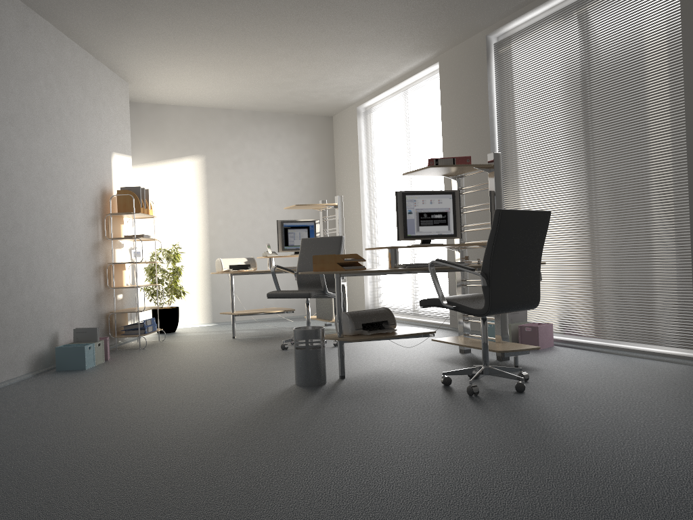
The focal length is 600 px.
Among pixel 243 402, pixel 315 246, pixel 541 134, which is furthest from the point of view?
pixel 315 246

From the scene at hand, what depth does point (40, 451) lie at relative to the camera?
2695 mm

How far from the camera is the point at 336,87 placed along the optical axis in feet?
24.8

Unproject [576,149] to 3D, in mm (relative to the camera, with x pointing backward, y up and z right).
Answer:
(-4962, 915, 1899)

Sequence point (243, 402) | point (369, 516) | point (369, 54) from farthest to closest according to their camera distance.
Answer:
point (369, 54), point (243, 402), point (369, 516)

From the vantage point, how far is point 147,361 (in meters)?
5.23

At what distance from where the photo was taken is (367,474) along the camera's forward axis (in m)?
2.24

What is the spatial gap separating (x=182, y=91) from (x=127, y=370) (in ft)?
13.1

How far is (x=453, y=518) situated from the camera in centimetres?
183

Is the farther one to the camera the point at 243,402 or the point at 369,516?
the point at 243,402

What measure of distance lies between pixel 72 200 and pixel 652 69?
4946 mm

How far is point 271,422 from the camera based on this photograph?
119 inches

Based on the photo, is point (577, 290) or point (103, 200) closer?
point (577, 290)

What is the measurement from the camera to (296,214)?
8789mm

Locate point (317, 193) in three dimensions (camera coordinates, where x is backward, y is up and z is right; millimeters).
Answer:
(-8943, 993, -429)

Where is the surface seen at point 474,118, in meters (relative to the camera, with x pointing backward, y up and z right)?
(-6.03, 1.42, 1.29)

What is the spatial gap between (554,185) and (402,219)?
1.57 m

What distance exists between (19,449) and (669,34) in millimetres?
4686

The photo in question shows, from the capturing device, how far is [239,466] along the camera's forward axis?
238 cm

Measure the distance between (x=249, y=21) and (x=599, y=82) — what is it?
3.04 m

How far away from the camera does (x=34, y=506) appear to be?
2063mm

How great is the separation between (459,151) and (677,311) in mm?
2805

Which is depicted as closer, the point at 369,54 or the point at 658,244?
the point at 658,244
